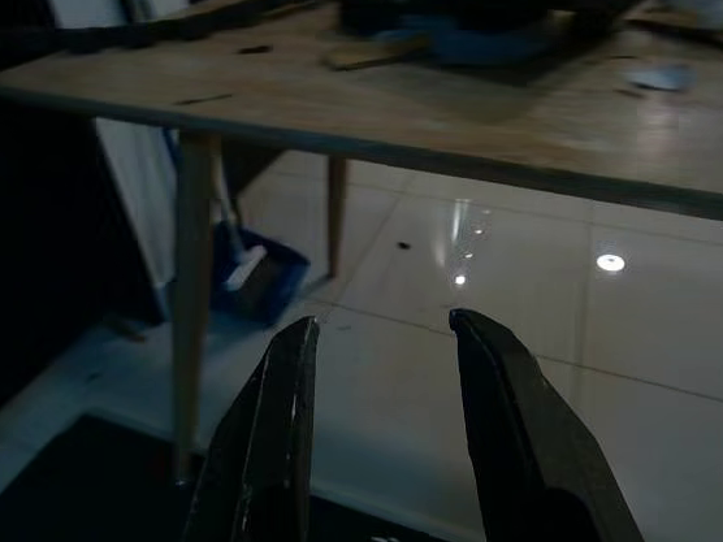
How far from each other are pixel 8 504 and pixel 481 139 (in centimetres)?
99.7

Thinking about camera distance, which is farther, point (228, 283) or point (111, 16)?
point (228, 283)

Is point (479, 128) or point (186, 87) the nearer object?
point (479, 128)

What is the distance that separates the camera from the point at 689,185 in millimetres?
288

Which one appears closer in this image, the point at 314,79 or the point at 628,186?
the point at 628,186

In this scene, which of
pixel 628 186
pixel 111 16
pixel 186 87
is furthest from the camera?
pixel 111 16

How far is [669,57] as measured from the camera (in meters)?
0.439

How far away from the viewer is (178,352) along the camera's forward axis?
748mm

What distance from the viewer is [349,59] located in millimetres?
461

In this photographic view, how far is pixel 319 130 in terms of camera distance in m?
0.358

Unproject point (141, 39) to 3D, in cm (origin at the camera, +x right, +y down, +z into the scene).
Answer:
(-23.0, -24.2, 54.7)

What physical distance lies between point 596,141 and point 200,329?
0.569 metres

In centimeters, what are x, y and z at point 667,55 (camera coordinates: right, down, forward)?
(25.4, -17.9, 44.5)

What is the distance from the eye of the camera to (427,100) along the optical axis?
0.394 m

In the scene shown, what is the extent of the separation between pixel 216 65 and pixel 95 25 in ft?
1.900

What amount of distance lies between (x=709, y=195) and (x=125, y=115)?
0.409 meters

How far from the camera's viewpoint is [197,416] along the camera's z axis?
0.836 metres

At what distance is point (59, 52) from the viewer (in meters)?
0.556

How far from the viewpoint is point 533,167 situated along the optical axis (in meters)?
0.310

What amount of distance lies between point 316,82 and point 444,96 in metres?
0.107

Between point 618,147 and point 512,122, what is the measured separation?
68 mm

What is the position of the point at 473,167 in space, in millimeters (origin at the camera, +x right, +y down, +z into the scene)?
(69, -63, 325)

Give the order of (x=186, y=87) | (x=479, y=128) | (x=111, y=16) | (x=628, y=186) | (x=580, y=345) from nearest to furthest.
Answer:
(x=628, y=186) → (x=479, y=128) → (x=186, y=87) → (x=111, y=16) → (x=580, y=345)
